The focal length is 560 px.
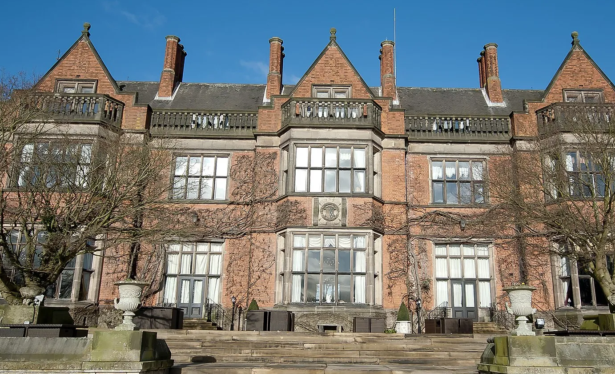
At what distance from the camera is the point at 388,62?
996 inches

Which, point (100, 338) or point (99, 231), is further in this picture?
point (99, 231)

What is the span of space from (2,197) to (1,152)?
4.09 feet

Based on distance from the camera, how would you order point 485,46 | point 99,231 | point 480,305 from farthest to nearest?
point 485,46
point 480,305
point 99,231

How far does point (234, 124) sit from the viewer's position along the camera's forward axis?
79.3 feet

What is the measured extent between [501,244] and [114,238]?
1438cm

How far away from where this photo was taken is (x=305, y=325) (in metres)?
20.0

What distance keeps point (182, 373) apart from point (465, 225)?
13.8 meters

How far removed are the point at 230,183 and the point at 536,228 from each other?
12.4 metres

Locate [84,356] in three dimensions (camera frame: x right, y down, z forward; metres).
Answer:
(-4.11, 3.14, 10.70)

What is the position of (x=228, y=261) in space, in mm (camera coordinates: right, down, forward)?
(-3083, 2904, 22298)

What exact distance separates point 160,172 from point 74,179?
4383mm

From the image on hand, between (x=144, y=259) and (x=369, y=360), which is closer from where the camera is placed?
(x=369, y=360)

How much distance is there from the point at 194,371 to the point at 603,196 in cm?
1613

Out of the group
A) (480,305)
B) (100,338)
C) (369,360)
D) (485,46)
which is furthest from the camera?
(485,46)

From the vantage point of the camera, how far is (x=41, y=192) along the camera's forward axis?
55.0ft

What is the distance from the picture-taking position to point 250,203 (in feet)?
74.2

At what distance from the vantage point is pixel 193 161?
23903 mm

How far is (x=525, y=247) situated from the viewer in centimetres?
2167

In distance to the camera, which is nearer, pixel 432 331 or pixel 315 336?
pixel 315 336

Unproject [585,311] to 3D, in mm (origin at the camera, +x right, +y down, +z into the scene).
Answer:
(10272, 4600, 20404)

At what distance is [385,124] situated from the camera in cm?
2343

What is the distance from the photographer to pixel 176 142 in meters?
23.7
